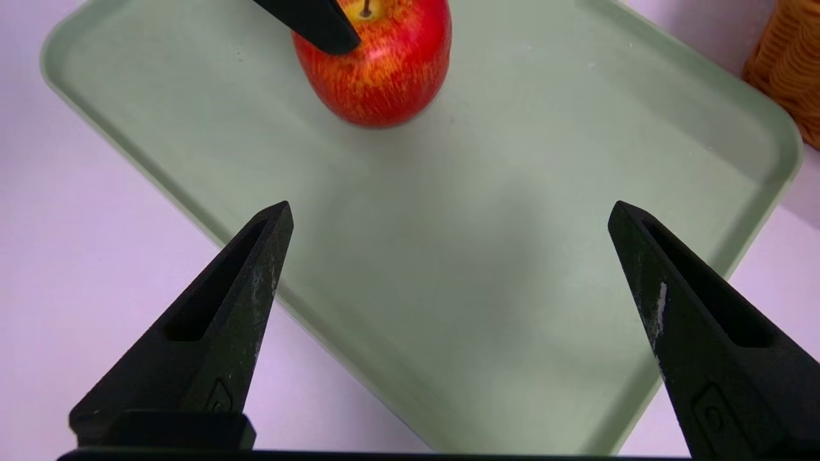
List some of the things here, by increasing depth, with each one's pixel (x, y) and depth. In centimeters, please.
red apple: [400, 63], 18.1 cm
green tray: [459, 259], 22.3 cm

